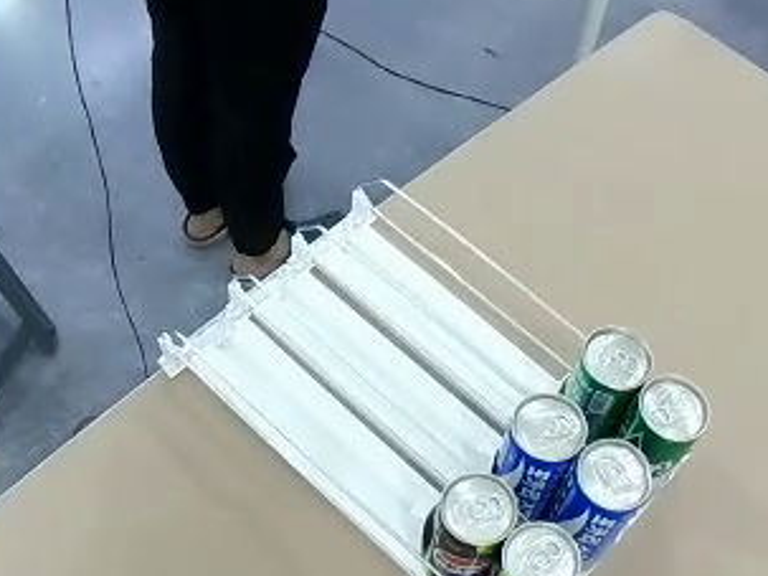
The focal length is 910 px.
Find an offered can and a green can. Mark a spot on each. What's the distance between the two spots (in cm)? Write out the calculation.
Offered can: pixel (543, 442), depth ≈ 59.8 cm
Green can: pixel (617, 361), depth ≈ 63.1 cm
Gap in the image plane ≈ 7.9 cm
Depth gap = 63.1 − 59.8 = 3.3 cm
Straight-line distance = √(gap in the image plane² + depth gap²) = √(7.9² + 3.3²) = 8.6 cm
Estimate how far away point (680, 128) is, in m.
0.94
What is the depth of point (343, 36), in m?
2.27
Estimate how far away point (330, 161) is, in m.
2.08
